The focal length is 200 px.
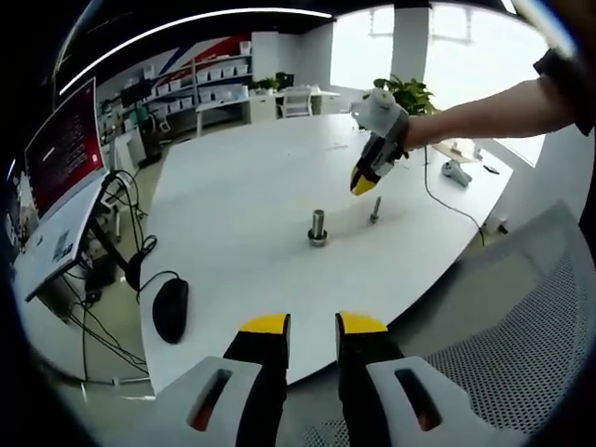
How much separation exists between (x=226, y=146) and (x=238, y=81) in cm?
375.5

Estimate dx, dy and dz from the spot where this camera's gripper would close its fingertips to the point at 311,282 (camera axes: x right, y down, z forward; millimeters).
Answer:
(7, 40, 185)

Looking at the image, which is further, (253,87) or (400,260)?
(253,87)

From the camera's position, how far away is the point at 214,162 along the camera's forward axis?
2.080 ft

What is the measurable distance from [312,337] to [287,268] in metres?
0.125

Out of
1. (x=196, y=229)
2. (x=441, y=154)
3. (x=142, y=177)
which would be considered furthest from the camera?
(x=142, y=177)

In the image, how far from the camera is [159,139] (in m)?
2.887

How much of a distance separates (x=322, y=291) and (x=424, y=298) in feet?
0.593

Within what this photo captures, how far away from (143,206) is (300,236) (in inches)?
88.13

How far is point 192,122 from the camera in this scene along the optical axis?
3133 mm

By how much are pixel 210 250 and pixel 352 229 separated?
0.287 metres

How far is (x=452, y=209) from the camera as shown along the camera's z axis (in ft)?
1.532

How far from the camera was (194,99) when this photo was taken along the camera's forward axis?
2873 millimetres

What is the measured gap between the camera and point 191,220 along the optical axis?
40.9cm

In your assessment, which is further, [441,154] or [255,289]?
[441,154]

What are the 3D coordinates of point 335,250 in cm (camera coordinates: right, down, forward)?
(5.0, 4.3, 35.9)

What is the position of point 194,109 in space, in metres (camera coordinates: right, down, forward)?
(-2.326, -2.378, 2.995)

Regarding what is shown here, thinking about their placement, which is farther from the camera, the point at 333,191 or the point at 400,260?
the point at 333,191

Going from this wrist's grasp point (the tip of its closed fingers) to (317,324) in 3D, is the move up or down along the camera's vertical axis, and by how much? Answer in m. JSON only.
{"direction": "down", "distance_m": 0.090}

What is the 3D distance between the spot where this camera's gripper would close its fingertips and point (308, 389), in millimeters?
170

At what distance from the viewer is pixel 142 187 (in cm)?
193.8

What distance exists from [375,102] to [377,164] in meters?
0.111

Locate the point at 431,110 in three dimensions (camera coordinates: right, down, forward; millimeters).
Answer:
(751, -708, 876)

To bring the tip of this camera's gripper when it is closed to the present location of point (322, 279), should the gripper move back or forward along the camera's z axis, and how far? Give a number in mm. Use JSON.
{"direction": "forward", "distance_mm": 188}

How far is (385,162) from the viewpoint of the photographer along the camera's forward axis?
1.011 ft

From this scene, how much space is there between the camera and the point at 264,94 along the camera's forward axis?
5.909 ft

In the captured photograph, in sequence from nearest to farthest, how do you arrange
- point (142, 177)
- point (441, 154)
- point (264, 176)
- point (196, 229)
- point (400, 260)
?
point (400, 260) < point (196, 229) < point (264, 176) < point (441, 154) < point (142, 177)
